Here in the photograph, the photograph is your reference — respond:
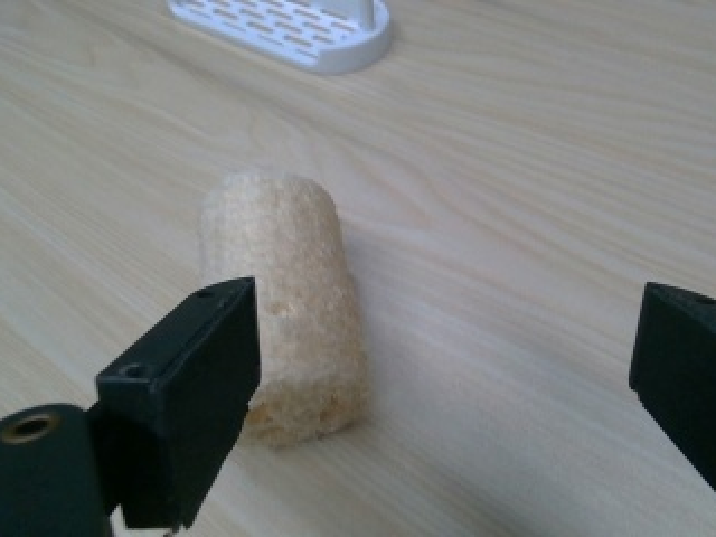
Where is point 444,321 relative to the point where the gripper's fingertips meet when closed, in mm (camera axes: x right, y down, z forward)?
(15, 14, 72)

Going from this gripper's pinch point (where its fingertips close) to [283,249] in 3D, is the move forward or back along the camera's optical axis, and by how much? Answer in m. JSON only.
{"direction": "forward", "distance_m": 0.042}

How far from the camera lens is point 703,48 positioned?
0.26 metres

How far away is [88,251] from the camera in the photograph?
0.729 feet

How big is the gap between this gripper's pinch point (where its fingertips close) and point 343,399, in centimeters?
5.2

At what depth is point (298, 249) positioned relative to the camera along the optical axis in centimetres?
15.5

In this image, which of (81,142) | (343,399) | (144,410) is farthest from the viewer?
(81,142)

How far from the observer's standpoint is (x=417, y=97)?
26.2 cm

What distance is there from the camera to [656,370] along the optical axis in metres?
0.08

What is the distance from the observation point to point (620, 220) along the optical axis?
201mm

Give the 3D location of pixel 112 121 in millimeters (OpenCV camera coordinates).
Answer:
(-133, -80, 275)

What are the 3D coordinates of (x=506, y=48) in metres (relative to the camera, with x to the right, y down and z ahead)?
(0.088, -0.131, 0.281)

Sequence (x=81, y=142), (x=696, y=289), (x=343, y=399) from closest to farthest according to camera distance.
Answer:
1. (x=343, y=399)
2. (x=696, y=289)
3. (x=81, y=142)

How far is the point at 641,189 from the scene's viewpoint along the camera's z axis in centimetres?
20.9

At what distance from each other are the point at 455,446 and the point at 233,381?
3.87 inches

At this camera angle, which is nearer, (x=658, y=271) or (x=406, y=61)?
(x=658, y=271)

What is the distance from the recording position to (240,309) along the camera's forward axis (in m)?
0.09

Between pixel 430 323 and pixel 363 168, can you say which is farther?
pixel 363 168

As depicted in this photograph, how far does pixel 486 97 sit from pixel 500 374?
158 mm

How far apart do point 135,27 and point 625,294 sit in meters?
0.34

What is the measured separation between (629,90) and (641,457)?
0.19 m

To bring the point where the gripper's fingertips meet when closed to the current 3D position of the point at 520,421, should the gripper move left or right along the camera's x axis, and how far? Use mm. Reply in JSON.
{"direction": "right", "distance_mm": 36}

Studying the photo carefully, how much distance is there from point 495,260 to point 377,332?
0.06m

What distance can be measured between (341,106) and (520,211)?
11.5 centimetres

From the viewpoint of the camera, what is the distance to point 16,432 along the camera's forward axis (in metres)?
0.06

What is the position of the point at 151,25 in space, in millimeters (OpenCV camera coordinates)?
(-136, -160, 331)

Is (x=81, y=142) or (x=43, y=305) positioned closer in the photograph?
(x=43, y=305)
